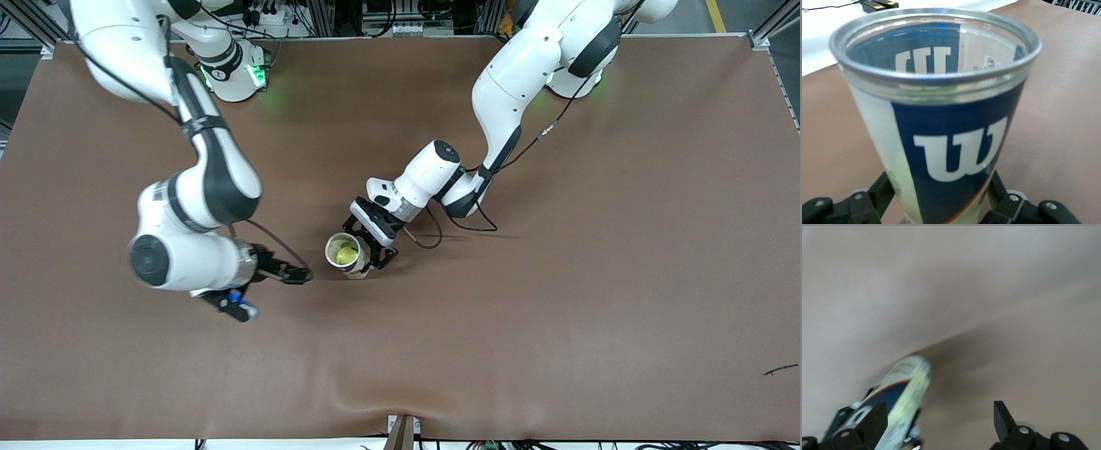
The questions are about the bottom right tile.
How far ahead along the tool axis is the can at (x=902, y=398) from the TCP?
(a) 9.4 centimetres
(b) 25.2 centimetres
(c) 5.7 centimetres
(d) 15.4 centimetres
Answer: a
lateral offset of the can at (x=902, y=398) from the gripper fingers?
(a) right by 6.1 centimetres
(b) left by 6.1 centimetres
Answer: b
